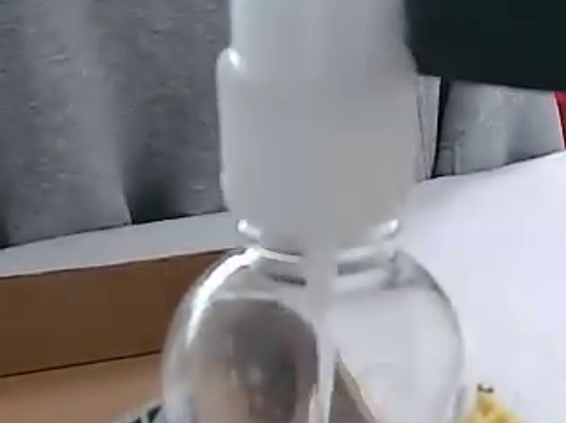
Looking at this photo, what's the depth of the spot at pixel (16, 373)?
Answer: 369 mm
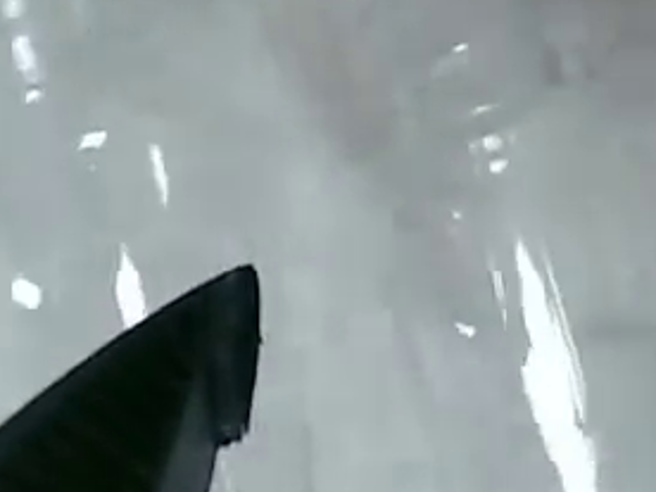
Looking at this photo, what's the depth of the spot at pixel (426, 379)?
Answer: 158 mm
